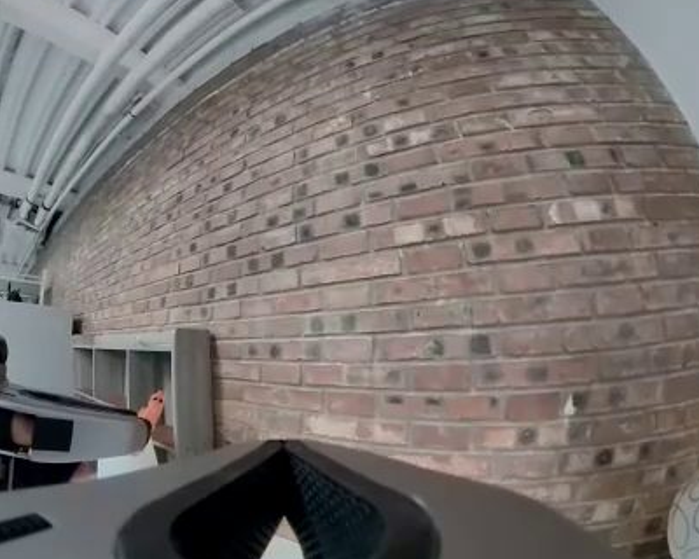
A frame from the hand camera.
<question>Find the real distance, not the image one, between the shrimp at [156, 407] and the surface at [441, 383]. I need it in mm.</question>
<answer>Roughly 479 millimeters in a straight line.</answer>
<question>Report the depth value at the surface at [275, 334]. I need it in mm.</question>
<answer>Approximately 621 millimeters.</answer>
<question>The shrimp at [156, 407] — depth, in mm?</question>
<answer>Looks like 137 millimeters.</answer>
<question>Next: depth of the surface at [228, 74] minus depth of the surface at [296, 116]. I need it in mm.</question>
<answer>Approximately 219 millimeters.</answer>
